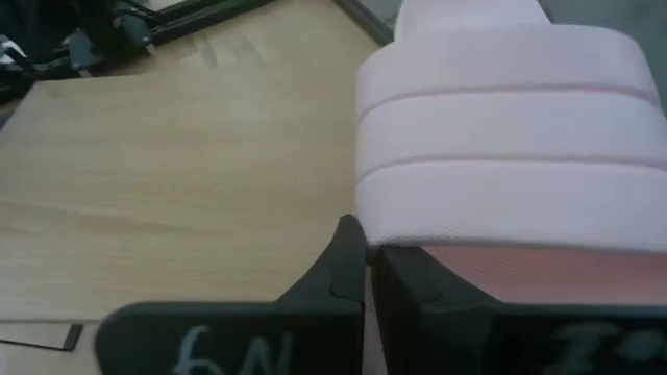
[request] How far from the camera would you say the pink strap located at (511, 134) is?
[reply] Roughly 3.6 in.
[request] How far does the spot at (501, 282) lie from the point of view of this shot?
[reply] About 4.4 in.
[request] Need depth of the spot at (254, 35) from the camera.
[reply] The spot at (254, 35) sits about 21.7 in away.
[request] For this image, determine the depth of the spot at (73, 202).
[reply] The depth is 8.9 in.
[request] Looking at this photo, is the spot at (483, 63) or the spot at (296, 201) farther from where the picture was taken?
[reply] The spot at (296, 201) is deeper.
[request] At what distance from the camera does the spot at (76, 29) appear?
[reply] The depth is 15.0 in.
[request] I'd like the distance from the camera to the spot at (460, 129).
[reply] Depth: 3.7 in.
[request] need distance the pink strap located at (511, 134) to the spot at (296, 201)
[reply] roughly 5.5 in
